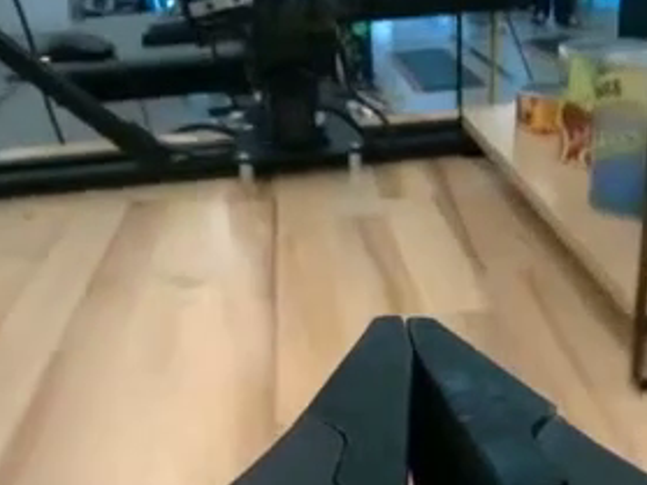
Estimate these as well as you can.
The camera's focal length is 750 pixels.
Where along the depth axis is the spot at pixel <562, 467>, counting from the camera in centimeters? Digits only. Answer: 6.3
Where along the depth axis is the spot at pixel <321, 96>, counting from the camera in centimeters? Digits only. Answer: 76.4
Where along the depth axis is the spot at pixel <133, 52>, counting from the camera in centimeters? Digits only. Answer: 108.2
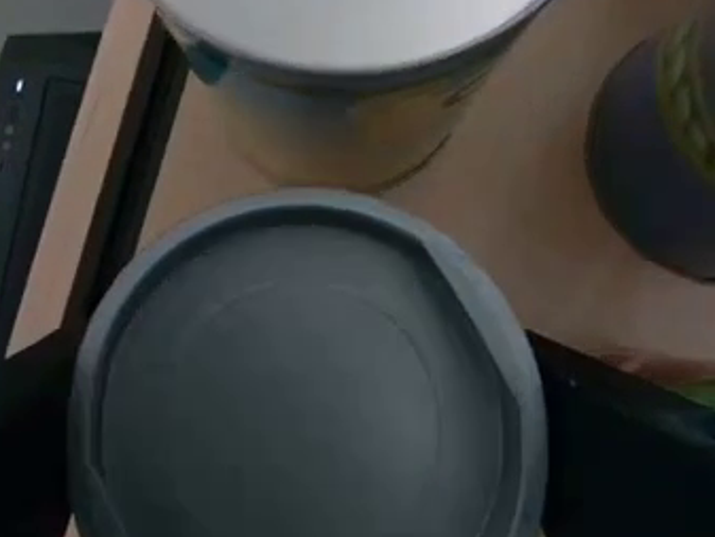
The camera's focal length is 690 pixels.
Where along the depth axis is the spot at pixel <512, 510>, counting from the camera in centimeters? Digits only. Answer: 9.2
Where along the depth axis is the spot at pixel <491, 196>, counting from the camera in centimeters? Digits only. Answer: 18.0
Where along the depth axis is the spot at pixel <300, 32>, counting from the camera in centimeters? Digits only. Answer: 8.2
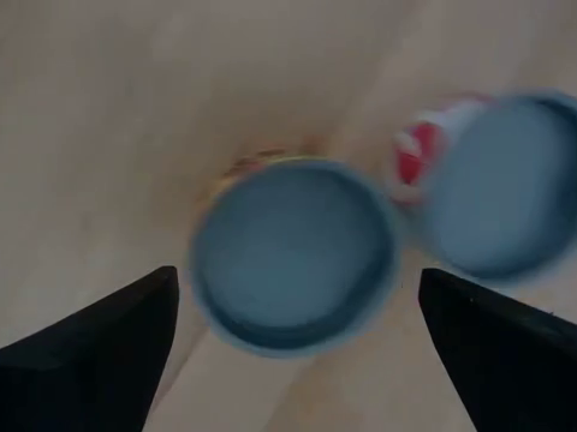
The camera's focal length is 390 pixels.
Where along the depth axis is the spot at pixel <539, 163>, counting from the camera in centimeters? Digits only. Answer: 13.8
Where along the depth axis is the spot at pixel <511, 160>, counting from the camera in centimeters? Digits only. Answer: 13.5
Where along the depth axis is the spot at pixel <247, 84>, counting from the camera in centimeters? Digits only. Answer: 13.3
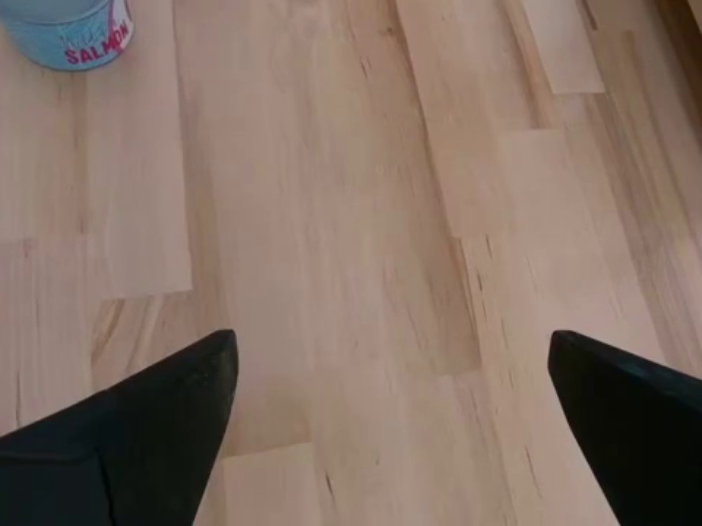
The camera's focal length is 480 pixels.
Where along the depth axis is the blue can marked SALMON at <65, 29>, counting from the camera in centimeters? Digits only. Answer: 22.9
Where along the depth axis is the spot at pixel <230, 233>, counting from the camera in centimeters? Digits only. Answer: 24.1
Where along the depth axis is the spot at pixel <6, 243>, counting from the camera in centimeters? Digits only. Answer: 22.1
